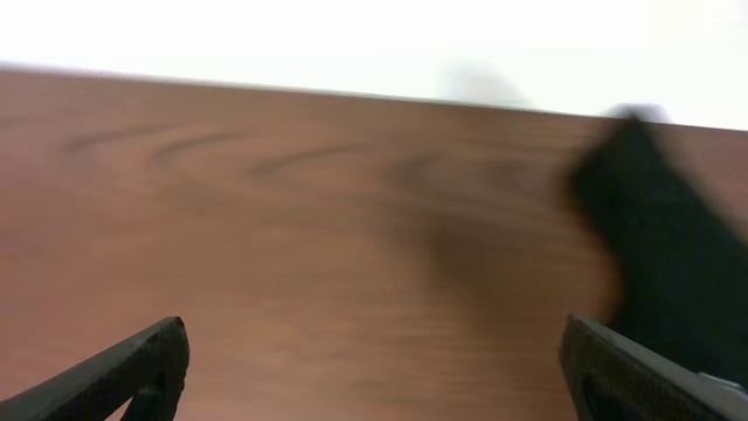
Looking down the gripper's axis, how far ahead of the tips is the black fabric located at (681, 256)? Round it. approximately 19 cm
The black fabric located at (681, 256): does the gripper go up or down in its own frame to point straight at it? down
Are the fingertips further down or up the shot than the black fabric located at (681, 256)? down
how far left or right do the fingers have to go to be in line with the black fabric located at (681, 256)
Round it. right 25 cm
